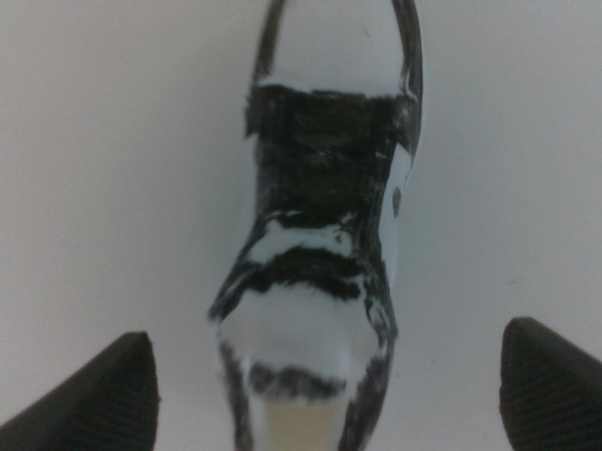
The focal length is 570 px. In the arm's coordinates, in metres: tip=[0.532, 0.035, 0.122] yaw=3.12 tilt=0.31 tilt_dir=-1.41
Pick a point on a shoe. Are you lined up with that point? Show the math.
Shoe: at (320, 238)
Spot straight below the gripper: (335, 343)
Gap right in the image ≈ -0.003 m
Gap up in the image ≈ 0.026 m
Image right, in the arm's axes = (cos(yaw), sin(yaw)) = (cos(3.12), sin(3.12)) = (-1.000, 0.022)
Image up, in the arm's axes = (-sin(yaw), cos(yaw)) = (-0.022, -1.000)
Move = gap right * image right + gap up * image up = -0.003 * (-1.000, 0.022) + 0.026 * (-0.022, -1.000) = (0.002, -0.026) m
Target = tip + move = (0.532, 0.035) + (0.002, -0.026) = (0.534, 0.009) m
Length of the move = sqrt(0.002^2 + (-0.026)^2) = 0.026 m
Lined up (within 0.02 m)? 0.026 >= 0.02, so no
